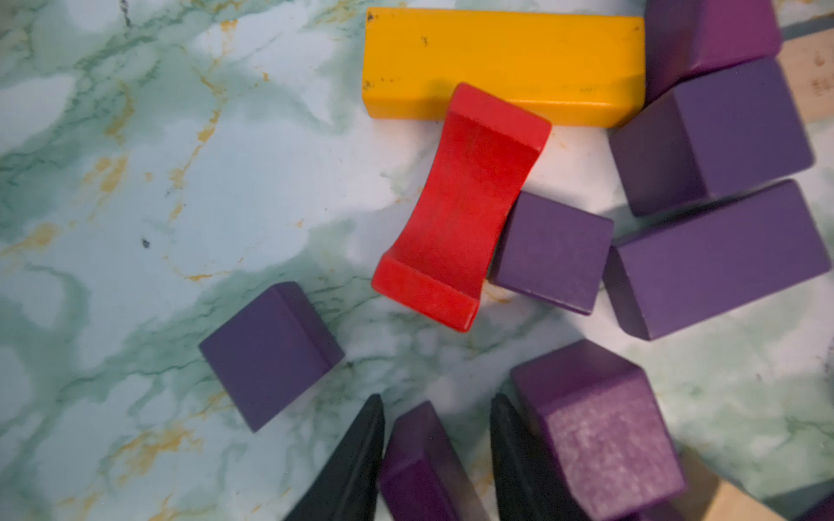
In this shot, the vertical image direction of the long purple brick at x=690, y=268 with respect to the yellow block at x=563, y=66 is down.
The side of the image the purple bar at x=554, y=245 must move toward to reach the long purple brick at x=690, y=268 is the right.
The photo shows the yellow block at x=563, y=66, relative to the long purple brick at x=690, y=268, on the left.
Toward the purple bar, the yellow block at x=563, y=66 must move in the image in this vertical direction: down.
